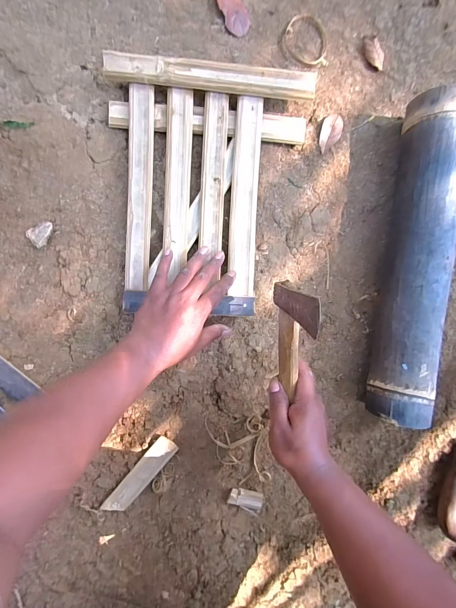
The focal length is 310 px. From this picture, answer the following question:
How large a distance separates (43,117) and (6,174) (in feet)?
0.32

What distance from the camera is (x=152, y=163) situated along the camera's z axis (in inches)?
17.46

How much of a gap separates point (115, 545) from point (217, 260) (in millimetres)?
491

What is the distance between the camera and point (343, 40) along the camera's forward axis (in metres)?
0.48

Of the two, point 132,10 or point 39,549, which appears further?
point 39,549

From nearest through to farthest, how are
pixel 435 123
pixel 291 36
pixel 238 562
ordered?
pixel 435 123 → pixel 291 36 → pixel 238 562

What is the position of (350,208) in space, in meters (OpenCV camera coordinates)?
(0.200, -0.155, 0.506)

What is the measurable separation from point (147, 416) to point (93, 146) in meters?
0.42

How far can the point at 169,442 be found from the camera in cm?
50.0

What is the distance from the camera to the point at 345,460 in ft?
1.75

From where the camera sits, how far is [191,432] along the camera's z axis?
1.680 feet

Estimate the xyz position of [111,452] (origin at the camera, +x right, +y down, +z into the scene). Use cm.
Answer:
(-18.8, 24.0, 50.1)

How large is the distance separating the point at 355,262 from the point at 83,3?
551 millimetres

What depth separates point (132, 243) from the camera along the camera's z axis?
0.45 m

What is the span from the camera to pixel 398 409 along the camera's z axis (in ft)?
1.43

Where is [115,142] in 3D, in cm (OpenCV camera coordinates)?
(-16.6, -23.7, 45.5)

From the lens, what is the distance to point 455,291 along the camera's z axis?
1.763 feet

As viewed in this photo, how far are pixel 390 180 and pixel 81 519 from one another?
2.459ft

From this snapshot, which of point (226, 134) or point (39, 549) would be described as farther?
point (39, 549)

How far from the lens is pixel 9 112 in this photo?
44.2 cm

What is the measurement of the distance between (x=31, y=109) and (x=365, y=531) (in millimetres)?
670

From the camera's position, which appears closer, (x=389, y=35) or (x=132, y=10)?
(x=132, y=10)

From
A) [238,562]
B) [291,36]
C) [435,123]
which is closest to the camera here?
[435,123]
